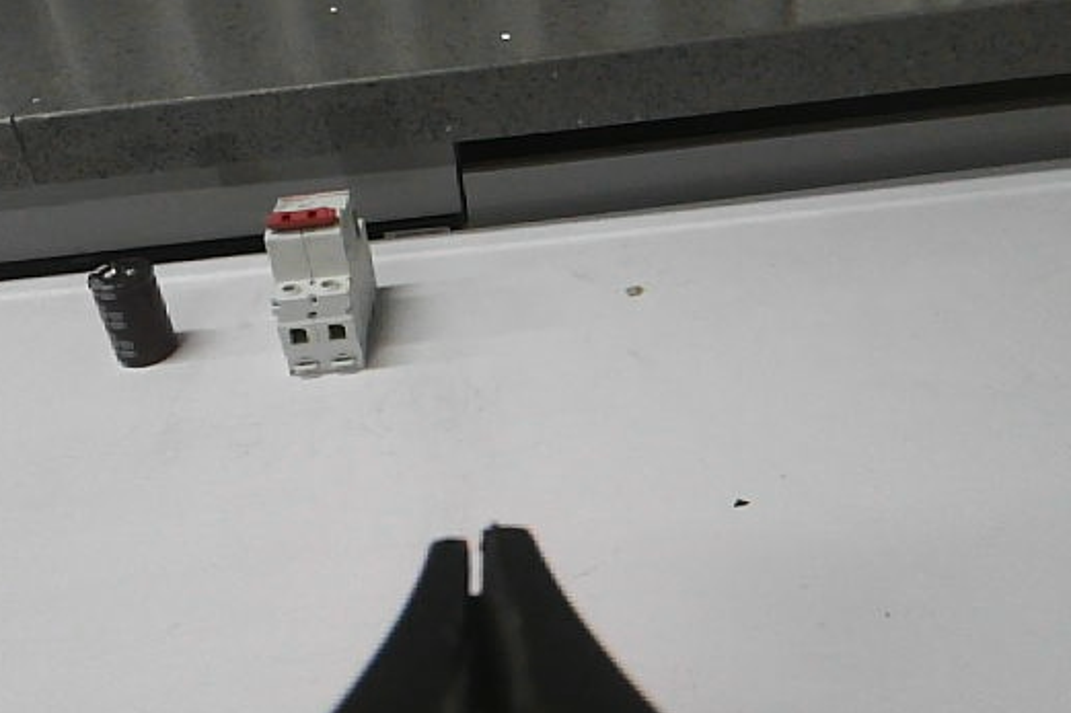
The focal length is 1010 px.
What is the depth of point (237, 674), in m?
0.327
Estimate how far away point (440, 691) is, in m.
0.081
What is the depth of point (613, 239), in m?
0.555
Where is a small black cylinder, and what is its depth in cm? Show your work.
Pixel: (124, 286)
Endpoints: (115, 262), (150, 363)
Span in the image = sqrt((150 - 115)^2 + (363 - 262)^2) = 107 px
Physical span ≈ 5.2 cm
Depth = focal length * physical span / span in the image = 1010 * 5.2 / 107 = 49.1 cm
